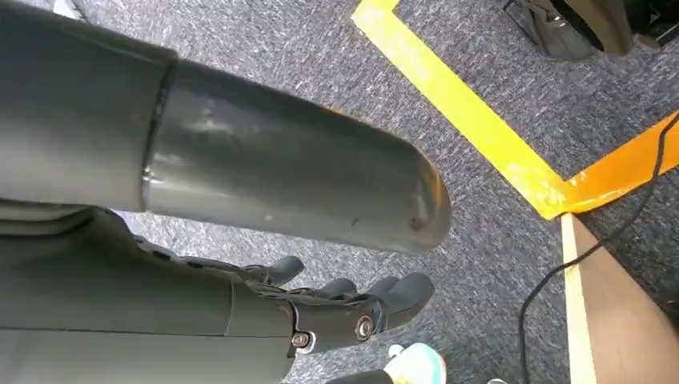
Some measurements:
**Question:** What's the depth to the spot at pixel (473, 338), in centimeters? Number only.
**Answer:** 70.3

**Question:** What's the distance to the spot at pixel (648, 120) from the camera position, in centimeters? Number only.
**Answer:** 47.7

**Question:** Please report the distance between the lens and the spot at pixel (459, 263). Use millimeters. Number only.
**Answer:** 679

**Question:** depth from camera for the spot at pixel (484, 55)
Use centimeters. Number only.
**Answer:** 55.7

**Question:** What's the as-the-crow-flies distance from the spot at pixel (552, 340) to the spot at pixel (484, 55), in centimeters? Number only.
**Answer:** 51.8

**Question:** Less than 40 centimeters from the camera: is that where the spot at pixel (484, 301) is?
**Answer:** no

